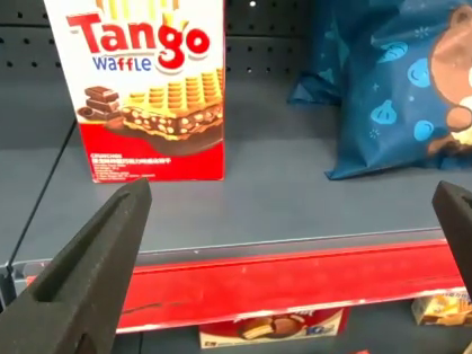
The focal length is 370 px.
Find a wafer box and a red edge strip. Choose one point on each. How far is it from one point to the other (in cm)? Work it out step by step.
Wafer box: pixel (150, 91), depth ~ 23.2 cm
Red edge strip: pixel (303, 276), depth ~ 23.5 cm
Offset in the image plane ~ 15.4 cm
Depth offset = 23.5 - 23.2 = 0.3 cm
Straight-line distance = sqrt(offset in the image plane**2 + depth offset**2) = sqrt(15.4**2 + 0.3**2) = 15.4 cm
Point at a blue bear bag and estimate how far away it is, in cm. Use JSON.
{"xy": [451, 91], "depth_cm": 26.2}
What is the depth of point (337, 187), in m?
0.281
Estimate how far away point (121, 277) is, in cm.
9.7
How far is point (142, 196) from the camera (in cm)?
11.2
